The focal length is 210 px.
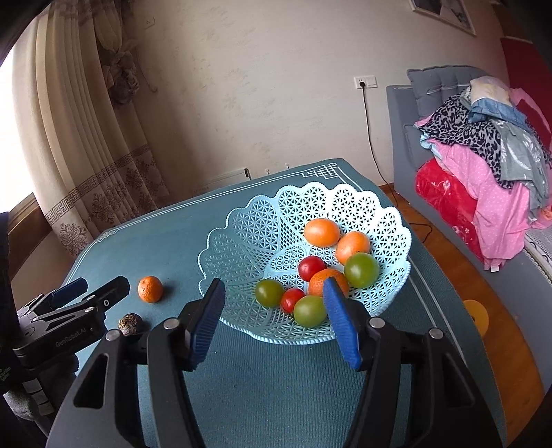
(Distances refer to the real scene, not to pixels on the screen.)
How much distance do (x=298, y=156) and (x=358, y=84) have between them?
70.1 cm

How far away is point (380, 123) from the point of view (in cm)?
129.7

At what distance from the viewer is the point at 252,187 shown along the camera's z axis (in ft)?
1.585

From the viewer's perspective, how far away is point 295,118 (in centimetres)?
125.3

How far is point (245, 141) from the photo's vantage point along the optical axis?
1.310 meters

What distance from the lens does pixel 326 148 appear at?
1.380m

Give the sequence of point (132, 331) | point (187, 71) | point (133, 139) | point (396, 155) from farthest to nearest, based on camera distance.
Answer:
point (396, 155) > point (133, 139) > point (187, 71) > point (132, 331)

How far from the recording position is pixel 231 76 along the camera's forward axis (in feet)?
3.483

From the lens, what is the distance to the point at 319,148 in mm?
1376

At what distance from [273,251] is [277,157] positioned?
1.224 metres

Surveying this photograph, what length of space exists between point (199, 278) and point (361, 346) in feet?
0.846

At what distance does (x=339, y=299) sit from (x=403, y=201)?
1698mm

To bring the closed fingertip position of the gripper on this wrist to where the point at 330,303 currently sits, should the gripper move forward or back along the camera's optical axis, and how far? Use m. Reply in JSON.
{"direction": "back", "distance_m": 0.024}

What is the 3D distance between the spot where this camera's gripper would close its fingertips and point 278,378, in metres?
0.098

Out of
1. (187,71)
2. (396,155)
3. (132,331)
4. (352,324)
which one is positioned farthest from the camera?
(396,155)

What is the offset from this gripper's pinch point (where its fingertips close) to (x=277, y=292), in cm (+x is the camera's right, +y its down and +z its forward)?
(0.3, 2.7, 7.3)

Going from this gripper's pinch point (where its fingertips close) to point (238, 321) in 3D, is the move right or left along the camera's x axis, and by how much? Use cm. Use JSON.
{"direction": "left", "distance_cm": 2.9}

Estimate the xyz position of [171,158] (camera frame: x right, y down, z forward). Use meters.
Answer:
(-0.711, -0.485, 1.303)

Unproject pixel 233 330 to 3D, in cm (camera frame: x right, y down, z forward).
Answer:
(-4.3, 10.9, 20.5)

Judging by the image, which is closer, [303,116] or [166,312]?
[166,312]

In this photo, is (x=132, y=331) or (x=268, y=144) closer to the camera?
(x=132, y=331)

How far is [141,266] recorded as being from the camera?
33.8cm

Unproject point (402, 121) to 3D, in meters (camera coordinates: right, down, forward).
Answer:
(0.902, -0.746, 1.157)

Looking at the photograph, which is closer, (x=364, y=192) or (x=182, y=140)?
(x=364, y=192)

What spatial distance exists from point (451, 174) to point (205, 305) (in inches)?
54.53

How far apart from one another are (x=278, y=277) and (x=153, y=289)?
6.81 inches

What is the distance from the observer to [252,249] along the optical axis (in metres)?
0.273
